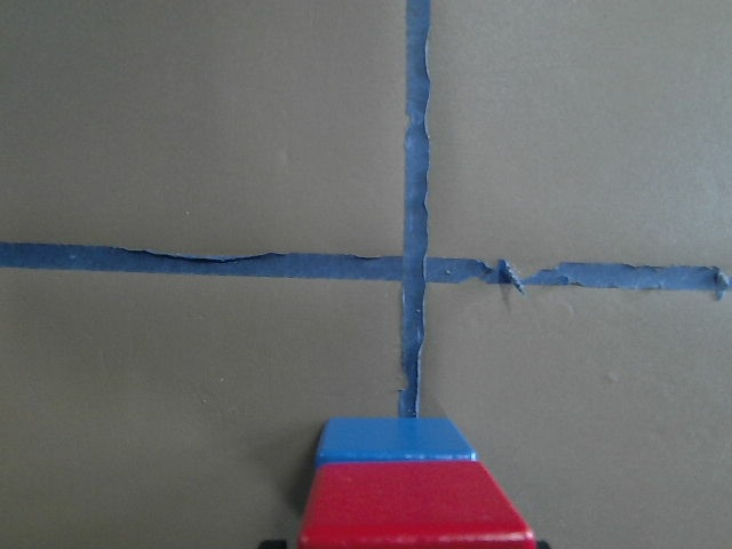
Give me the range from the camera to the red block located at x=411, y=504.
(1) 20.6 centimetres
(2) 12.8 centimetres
(2) 12.8 centimetres
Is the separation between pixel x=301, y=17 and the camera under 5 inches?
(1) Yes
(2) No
(2) No
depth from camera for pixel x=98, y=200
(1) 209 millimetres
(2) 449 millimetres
(1) 209 millimetres
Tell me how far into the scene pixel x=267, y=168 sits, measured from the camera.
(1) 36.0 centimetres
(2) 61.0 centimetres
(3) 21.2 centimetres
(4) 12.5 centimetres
(3) 21.2 centimetres
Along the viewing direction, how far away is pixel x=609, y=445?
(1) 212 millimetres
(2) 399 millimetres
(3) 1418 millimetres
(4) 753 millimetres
(1) 212 millimetres
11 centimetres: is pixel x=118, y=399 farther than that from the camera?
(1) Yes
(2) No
(1) Yes
